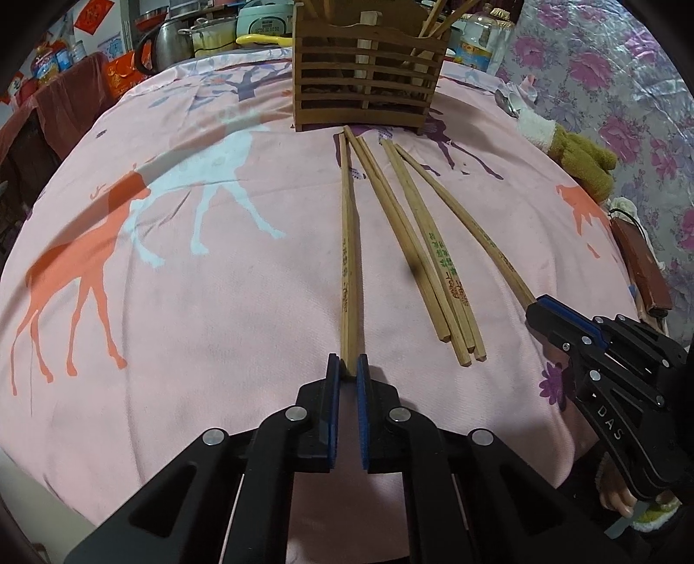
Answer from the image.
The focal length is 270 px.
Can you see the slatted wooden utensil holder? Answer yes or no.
Yes.
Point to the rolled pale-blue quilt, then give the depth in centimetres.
I can't see the rolled pale-blue quilt here.
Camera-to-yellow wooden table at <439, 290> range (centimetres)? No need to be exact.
I don't see the yellow wooden table anywhere in the frame.
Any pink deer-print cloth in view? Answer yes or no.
Yes.
